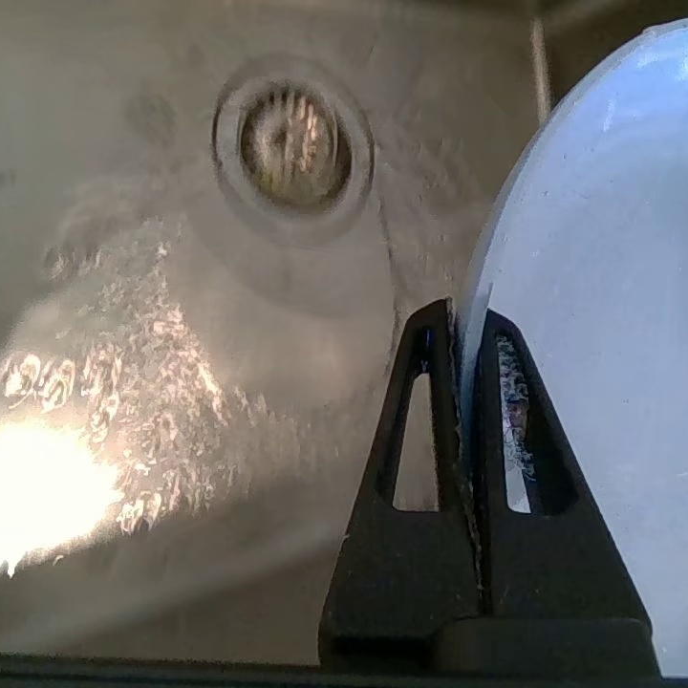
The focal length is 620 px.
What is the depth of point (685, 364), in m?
0.19
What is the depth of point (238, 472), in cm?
39.4
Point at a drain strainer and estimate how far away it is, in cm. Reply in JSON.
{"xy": [291, 135], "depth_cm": 39.5}
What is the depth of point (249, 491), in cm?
40.0
